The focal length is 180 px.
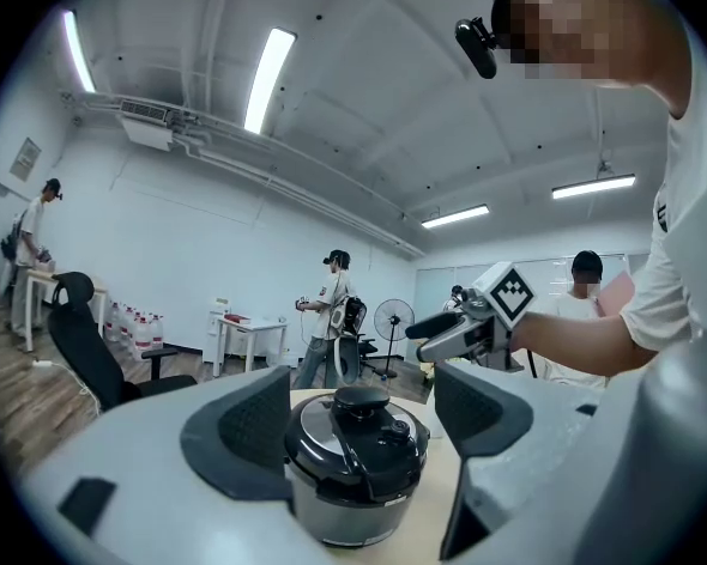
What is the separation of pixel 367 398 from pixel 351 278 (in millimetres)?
3537

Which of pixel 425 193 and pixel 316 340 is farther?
pixel 425 193

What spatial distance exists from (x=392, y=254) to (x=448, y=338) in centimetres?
448.1

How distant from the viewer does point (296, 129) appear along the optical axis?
2460 millimetres

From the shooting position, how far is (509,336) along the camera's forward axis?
0.19 m

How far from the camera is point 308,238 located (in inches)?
130.59

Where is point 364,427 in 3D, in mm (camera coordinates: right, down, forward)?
(15, 225, 236)

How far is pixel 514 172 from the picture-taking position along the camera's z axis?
6.410 feet

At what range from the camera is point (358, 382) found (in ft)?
8.78

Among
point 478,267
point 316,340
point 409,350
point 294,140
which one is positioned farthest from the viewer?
point 409,350

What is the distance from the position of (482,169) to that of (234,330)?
4988mm

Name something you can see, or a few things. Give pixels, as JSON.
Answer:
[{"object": "pressure cooker", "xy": [352, 457]}]

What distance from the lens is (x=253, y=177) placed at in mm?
2353

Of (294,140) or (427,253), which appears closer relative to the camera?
(294,140)

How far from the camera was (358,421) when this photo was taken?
0.826 ft

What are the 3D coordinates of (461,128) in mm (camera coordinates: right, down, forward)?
(1571, -2277, 1887)

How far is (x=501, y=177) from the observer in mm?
2168

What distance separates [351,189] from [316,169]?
32.06 inches
